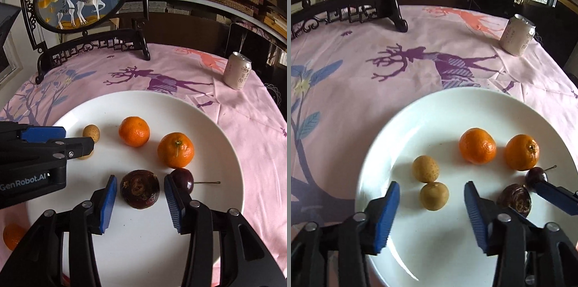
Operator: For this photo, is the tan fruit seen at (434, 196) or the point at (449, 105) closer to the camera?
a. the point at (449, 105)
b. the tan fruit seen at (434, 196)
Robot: b. the tan fruit seen at (434, 196)
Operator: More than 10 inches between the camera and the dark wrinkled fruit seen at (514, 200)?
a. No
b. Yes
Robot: a. No
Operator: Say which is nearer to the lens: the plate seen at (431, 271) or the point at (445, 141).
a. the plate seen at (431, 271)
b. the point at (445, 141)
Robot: a. the plate seen at (431, 271)
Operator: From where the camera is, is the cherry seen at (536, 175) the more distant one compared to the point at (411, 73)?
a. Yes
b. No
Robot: b. No
